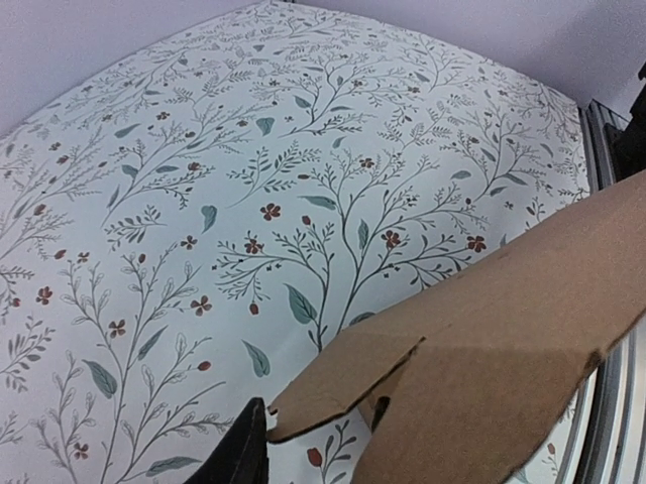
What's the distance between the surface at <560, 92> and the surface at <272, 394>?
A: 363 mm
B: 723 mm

B

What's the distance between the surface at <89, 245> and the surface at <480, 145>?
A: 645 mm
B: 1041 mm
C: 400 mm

C

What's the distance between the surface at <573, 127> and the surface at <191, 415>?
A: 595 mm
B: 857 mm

A

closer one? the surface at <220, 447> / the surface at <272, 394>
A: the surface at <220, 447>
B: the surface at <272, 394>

A

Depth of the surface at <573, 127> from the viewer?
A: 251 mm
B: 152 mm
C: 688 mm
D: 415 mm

D

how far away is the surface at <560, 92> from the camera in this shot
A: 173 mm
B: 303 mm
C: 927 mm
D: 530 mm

D

